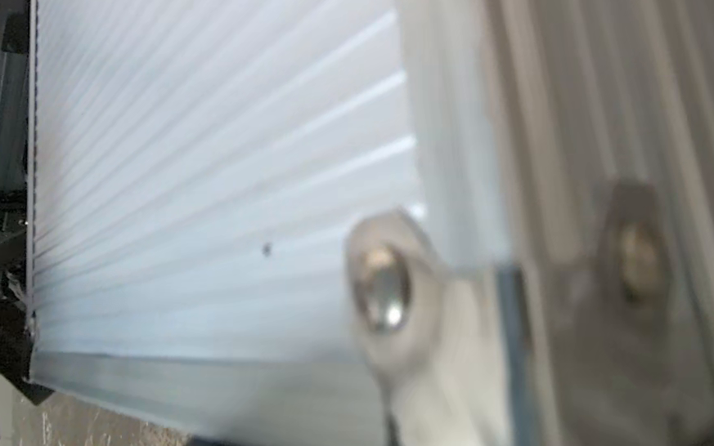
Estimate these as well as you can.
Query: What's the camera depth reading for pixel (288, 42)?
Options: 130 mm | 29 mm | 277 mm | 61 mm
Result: 61 mm
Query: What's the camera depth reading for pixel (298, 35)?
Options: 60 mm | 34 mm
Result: 60 mm
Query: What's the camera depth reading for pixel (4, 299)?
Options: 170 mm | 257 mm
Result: 257 mm
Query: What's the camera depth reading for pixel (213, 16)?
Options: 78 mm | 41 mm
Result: 78 mm
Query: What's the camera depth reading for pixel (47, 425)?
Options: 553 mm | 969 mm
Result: 553 mm
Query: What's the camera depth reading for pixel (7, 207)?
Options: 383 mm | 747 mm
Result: 383 mm
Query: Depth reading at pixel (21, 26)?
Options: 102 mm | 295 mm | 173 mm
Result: 295 mm
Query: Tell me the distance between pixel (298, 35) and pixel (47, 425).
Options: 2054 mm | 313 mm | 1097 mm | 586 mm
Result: 586 mm
